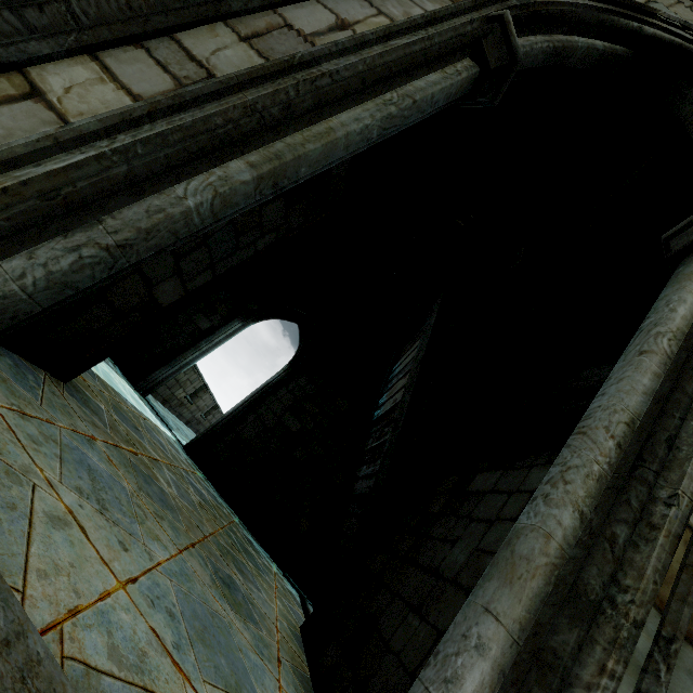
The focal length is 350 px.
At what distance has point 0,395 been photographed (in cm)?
201

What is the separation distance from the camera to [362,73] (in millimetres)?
1562

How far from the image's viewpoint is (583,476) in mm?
1135

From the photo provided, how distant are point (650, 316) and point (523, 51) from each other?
193 cm

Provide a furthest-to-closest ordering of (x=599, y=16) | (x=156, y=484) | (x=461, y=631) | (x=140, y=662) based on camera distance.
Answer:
(x=156, y=484) > (x=599, y=16) > (x=140, y=662) > (x=461, y=631)

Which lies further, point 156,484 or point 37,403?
point 156,484

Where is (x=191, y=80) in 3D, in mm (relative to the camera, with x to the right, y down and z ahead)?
(-571, -977, 1273)

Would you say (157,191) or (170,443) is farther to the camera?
(170,443)

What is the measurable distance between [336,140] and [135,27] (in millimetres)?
826

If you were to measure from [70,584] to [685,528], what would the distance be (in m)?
2.11

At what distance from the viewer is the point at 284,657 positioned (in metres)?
3.12

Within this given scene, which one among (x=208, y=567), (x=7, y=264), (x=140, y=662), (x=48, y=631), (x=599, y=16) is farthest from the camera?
(x=208, y=567)

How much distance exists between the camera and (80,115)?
1.11 meters

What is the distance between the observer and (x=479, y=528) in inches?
125

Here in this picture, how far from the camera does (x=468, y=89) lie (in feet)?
7.01

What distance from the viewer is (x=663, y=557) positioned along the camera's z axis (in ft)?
3.04

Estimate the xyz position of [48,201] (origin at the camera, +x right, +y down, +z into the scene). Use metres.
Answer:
(-0.87, -0.42, 1.01)

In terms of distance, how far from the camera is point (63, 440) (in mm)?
2338

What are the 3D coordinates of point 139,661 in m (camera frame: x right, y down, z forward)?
(-0.83, 1.26, 1.39)

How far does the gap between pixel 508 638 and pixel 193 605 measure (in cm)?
213

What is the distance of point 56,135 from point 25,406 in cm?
194

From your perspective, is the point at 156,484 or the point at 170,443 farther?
the point at 170,443

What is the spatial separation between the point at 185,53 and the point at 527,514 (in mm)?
2078
